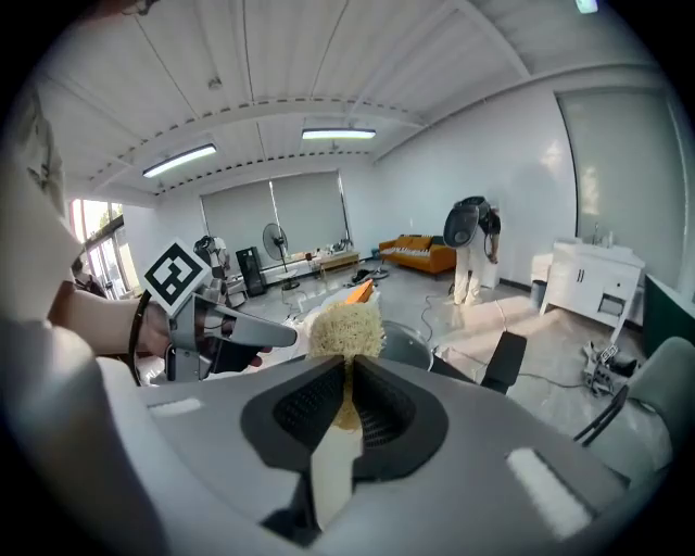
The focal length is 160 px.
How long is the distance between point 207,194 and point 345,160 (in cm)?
325.2

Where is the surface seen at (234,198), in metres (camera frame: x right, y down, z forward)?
(-2.585, -1.679, 2.943)

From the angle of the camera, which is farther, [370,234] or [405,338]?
[370,234]

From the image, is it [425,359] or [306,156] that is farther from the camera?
[306,156]

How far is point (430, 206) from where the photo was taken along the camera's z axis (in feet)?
8.880

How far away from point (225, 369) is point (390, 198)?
404.7 cm

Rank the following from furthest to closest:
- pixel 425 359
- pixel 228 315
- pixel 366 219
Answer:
pixel 366 219, pixel 425 359, pixel 228 315

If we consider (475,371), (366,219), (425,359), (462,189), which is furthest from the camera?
(366,219)

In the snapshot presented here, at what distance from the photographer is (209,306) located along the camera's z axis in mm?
136

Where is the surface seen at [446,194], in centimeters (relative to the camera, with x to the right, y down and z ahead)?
(156.8, -131.6, 232.1)

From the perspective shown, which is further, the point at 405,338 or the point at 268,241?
the point at 268,241

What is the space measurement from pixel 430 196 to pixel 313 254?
9.264 ft

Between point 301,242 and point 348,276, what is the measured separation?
1433 millimetres

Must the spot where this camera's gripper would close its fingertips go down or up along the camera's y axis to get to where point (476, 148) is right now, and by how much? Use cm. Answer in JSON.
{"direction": "up", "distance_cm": 179.2}

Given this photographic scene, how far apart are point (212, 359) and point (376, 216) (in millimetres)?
4206

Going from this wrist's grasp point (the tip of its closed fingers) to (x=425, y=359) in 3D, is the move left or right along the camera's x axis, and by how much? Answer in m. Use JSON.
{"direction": "right", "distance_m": 0.196}

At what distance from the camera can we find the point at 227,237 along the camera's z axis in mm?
3100

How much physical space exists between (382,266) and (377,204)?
1.634 m

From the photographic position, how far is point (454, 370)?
321mm

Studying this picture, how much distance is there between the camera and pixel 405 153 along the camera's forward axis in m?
2.717

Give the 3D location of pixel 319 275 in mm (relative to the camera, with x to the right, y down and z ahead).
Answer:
(-735, 17, 3712)

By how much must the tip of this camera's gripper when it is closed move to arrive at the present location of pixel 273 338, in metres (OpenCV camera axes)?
(-0.084, 0.021, 0.065)

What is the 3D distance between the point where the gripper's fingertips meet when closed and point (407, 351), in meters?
0.384

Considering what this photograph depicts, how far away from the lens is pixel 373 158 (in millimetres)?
3449

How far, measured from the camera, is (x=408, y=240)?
3.276m

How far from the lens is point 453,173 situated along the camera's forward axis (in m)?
2.066

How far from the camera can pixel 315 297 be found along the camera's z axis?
2.694m
